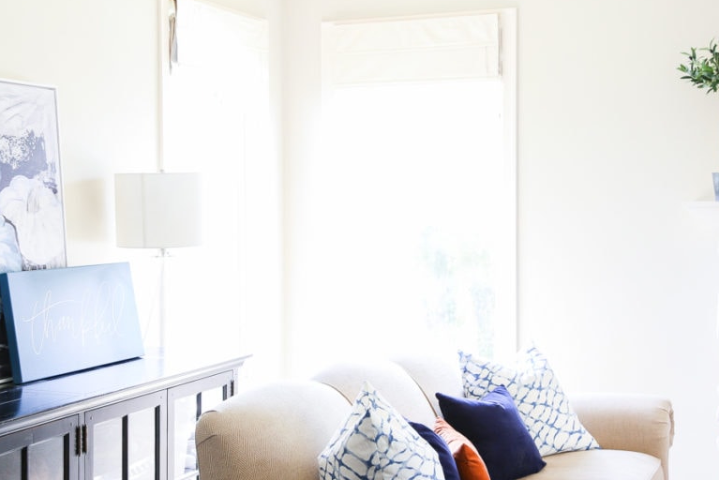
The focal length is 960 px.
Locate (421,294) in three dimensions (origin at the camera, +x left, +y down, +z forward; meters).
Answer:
(-0.33, 0.29, 5.09)

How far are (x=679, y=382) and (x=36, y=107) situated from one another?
123 inches

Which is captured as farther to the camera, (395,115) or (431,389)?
(395,115)

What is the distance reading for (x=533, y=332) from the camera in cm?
480

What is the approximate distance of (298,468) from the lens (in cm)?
249

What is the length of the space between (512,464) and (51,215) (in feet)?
5.99

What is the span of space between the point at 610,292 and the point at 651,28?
1.26 meters

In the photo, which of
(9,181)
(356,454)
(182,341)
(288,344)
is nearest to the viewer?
(356,454)

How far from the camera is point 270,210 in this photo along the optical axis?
16.6 feet

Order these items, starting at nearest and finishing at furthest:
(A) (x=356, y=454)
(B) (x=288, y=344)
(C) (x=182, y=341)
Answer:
(A) (x=356, y=454) < (C) (x=182, y=341) < (B) (x=288, y=344)

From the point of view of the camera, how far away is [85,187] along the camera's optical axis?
3.64 metres

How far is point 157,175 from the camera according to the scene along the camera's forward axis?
140 inches

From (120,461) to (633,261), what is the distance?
270 centimetres

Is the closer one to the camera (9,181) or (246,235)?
(9,181)

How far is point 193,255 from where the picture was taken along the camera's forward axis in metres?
4.46

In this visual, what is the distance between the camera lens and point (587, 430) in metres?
3.73

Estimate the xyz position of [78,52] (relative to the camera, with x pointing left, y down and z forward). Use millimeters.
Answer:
(1067, -713, 3640)

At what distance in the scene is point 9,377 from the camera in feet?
10.3

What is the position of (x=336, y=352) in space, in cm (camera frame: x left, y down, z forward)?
(13, 60, 517)

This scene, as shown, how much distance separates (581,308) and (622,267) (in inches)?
11.1

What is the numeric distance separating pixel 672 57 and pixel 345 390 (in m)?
2.52

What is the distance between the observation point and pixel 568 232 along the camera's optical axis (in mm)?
4737

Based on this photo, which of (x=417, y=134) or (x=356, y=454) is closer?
(x=356, y=454)
